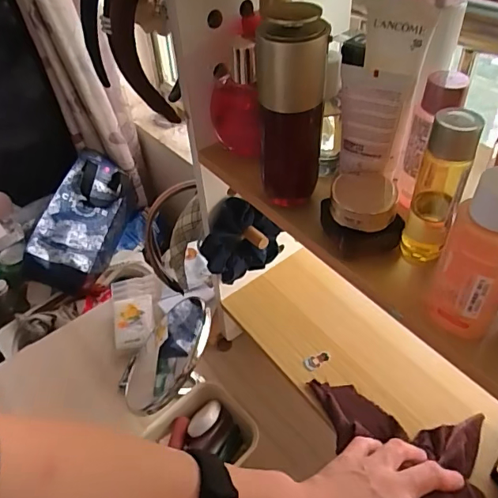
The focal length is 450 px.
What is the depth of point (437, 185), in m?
0.274
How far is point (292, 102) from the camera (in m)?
0.302
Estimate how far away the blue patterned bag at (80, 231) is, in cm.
92.2
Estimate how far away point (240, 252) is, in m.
0.480
